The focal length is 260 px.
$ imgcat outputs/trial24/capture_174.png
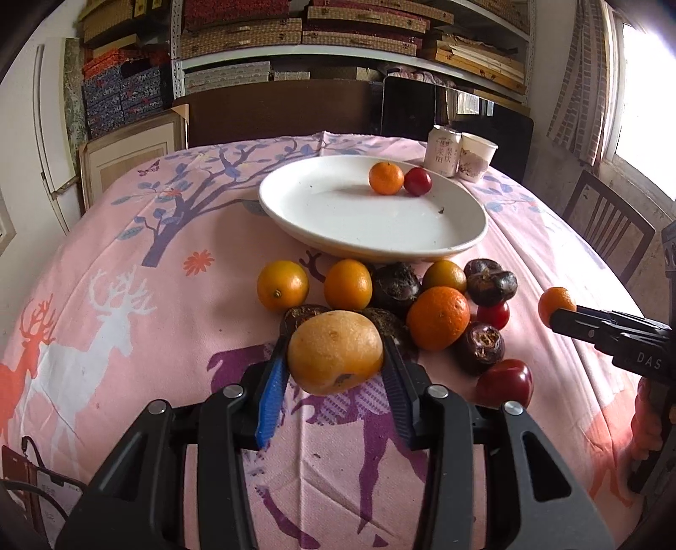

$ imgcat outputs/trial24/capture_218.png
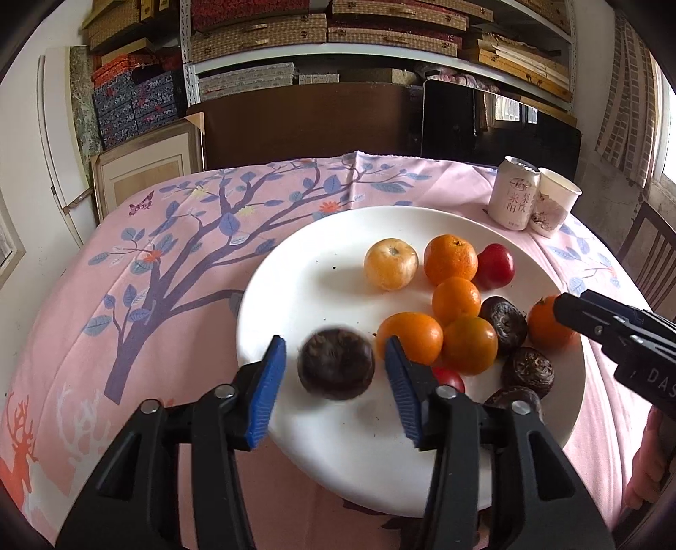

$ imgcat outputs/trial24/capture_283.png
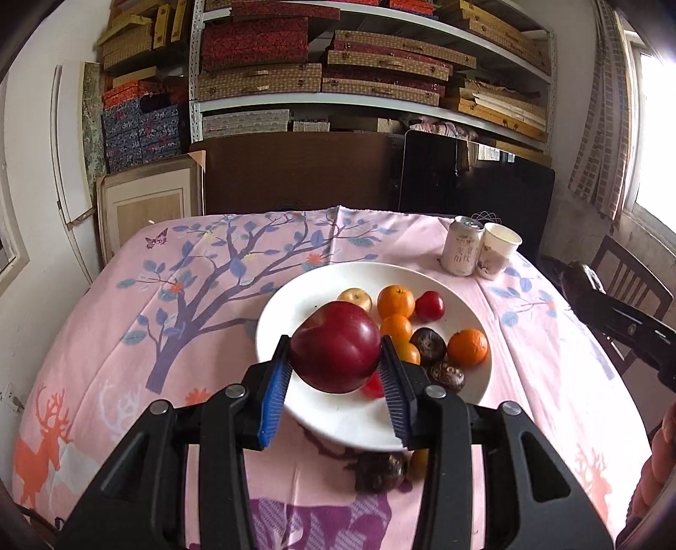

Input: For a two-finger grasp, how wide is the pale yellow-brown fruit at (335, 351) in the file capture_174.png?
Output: roughly 1.6 inches
